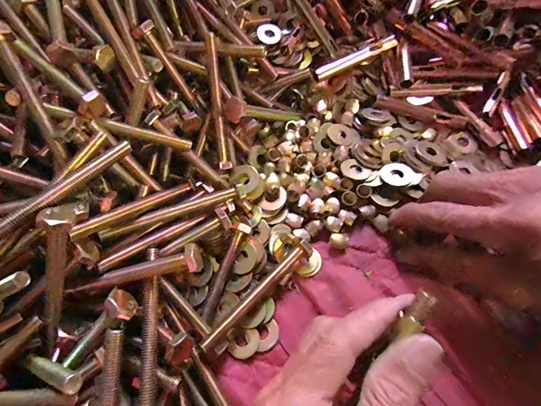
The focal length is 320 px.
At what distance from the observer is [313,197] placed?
0.274 metres

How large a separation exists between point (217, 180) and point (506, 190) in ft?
0.605

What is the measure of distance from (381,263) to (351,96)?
162 mm

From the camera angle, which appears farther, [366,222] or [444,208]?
[366,222]

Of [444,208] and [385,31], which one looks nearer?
[444,208]

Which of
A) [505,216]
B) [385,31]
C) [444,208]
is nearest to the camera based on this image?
[505,216]

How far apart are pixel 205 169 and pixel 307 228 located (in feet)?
0.313

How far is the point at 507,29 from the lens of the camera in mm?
333

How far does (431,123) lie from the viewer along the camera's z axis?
323mm

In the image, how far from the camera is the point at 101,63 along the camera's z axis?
8.52 inches

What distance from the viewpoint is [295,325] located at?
236mm

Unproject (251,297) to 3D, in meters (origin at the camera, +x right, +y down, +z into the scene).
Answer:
(-0.015, 0.069, 0.237)

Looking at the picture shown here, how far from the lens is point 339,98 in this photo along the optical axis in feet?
1.062

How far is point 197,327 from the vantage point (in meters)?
0.220

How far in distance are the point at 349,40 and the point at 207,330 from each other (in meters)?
0.310

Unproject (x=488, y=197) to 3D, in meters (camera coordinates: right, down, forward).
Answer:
(0.130, -0.004, 0.212)

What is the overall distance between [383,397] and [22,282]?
0.604 ft

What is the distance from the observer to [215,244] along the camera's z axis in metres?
0.252

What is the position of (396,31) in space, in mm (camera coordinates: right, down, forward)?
(120, -167, 330)

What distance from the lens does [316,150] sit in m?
0.297

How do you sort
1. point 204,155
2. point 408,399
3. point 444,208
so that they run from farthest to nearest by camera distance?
point 204,155, point 444,208, point 408,399

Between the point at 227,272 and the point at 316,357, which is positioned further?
the point at 227,272

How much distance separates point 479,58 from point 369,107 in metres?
0.108
